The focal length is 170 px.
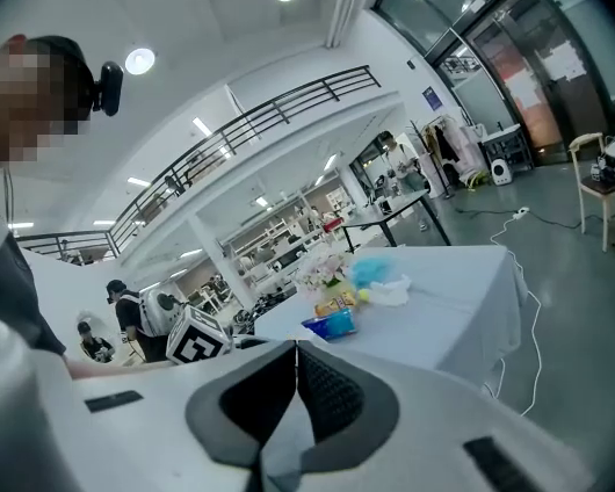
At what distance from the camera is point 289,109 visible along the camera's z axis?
3.255 metres

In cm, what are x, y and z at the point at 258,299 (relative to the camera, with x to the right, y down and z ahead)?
(-102.9, 113.1, 347.1)

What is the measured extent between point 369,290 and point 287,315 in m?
0.369

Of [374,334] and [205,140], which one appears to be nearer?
[374,334]

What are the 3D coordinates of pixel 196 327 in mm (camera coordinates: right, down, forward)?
(-142, 105, 187)

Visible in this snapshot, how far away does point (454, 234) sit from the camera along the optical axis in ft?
6.123

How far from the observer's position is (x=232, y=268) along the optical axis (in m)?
3.382

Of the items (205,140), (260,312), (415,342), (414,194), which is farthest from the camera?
(205,140)

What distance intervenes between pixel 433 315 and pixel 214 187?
3725mm

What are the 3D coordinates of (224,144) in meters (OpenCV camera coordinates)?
(-1.726, -2.179, 3.213)

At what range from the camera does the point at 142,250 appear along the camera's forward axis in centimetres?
303.6

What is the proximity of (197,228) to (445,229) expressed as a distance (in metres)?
4.262

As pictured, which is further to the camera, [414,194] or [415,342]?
[414,194]

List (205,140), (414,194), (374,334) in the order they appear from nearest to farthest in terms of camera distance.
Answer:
(374,334), (414,194), (205,140)

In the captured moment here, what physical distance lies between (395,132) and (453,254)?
5.181 metres

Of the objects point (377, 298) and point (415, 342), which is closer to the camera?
point (415, 342)

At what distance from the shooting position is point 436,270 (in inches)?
17.00

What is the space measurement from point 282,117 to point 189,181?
244.5cm

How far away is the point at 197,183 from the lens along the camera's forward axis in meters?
2.980

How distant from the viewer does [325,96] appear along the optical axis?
10.846 feet

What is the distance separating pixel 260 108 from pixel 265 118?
26.7 cm

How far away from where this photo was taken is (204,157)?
10.732ft

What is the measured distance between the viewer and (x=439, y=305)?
1.057 ft
